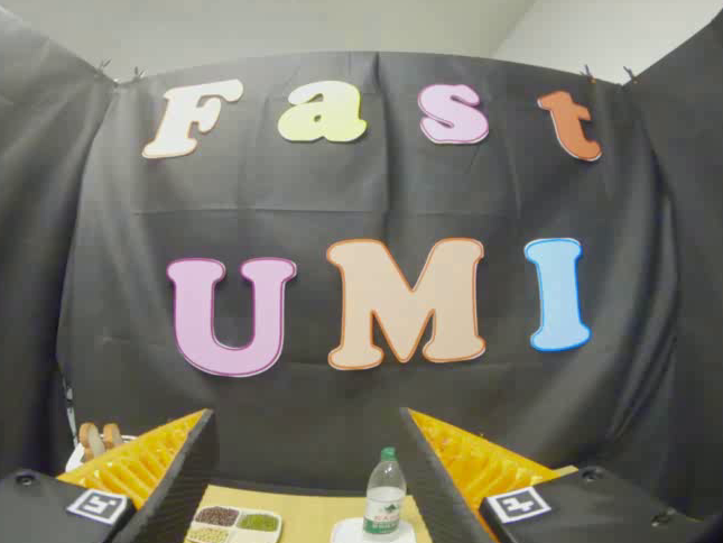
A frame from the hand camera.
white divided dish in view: yep
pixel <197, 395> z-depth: 747 mm
